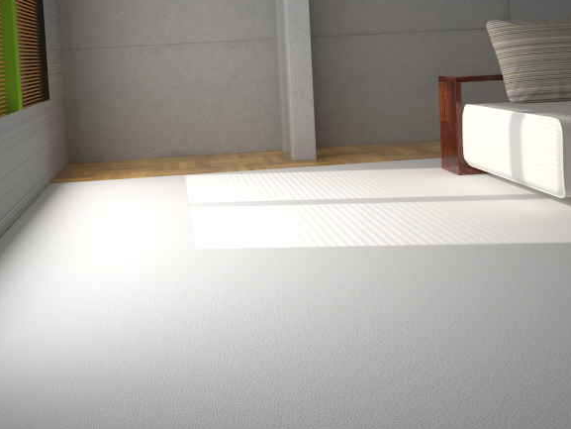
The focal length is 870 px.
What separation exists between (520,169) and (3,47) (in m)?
3.39

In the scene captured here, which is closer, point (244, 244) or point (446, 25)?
point (244, 244)

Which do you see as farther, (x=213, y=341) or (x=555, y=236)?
(x=555, y=236)

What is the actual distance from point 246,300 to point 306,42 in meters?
4.44

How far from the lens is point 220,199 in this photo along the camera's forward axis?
231 inches

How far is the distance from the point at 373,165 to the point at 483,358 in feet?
14.6

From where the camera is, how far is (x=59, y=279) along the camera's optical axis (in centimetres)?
395

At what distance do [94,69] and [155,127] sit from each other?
0.80 metres

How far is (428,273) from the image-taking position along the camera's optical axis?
3761mm

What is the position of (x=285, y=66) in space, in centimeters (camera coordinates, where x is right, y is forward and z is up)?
(0, 813, 138)

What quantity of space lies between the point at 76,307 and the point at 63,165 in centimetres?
468

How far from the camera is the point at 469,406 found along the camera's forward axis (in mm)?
2416

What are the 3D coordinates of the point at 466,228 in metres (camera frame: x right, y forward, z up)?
(0.94, 4.62, -0.07)

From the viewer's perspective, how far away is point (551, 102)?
6.03m

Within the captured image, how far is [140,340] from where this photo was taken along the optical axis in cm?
308

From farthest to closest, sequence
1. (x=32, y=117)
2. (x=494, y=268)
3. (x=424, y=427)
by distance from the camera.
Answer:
(x=32, y=117) > (x=494, y=268) > (x=424, y=427)

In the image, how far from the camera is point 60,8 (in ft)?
26.6

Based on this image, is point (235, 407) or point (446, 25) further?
point (446, 25)

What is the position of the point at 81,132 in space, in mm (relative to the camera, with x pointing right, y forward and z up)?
(-1960, 8339, 787)

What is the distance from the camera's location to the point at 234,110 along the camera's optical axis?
8495 mm

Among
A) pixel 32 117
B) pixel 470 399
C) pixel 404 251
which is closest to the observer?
pixel 470 399

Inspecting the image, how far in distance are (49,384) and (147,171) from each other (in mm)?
4854

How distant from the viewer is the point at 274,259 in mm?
4151
